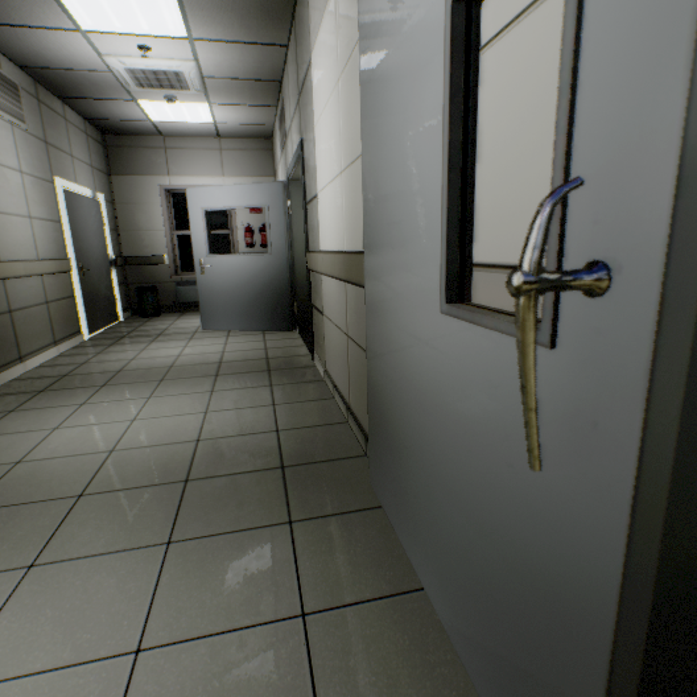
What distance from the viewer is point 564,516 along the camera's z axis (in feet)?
2.37

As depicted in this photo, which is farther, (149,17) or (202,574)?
(149,17)

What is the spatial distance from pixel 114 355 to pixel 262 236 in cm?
428

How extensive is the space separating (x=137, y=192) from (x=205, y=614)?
8.43 meters

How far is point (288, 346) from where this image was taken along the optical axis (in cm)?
527

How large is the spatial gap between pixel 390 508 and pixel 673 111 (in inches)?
65.1

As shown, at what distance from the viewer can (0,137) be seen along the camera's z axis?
4.43 meters

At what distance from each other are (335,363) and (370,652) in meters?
2.19

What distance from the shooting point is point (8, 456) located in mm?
2598

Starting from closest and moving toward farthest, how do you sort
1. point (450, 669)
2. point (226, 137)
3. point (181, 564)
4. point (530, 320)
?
1. point (530, 320)
2. point (450, 669)
3. point (181, 564)
4. point (226, 137)

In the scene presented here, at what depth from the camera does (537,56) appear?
2.64 feet

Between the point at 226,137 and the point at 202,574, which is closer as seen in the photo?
the point at 202,574

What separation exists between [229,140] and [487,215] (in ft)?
27.8

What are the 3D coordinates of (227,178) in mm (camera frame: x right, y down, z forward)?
(-2367, -3336, 8325)

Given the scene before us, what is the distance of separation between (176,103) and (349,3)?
5.17m

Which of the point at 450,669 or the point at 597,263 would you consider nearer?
the point at 597,263

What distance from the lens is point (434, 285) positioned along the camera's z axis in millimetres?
1170

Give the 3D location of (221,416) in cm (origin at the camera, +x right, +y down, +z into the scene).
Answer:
(-93, 49, 310)

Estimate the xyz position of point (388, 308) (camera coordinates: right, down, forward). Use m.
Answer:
(0.15, -0.15, 1.60)

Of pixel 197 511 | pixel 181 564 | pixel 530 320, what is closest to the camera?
pixel 530 320

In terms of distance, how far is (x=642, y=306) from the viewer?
542 mm

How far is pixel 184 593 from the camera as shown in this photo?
4.92ft

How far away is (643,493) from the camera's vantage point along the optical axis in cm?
58
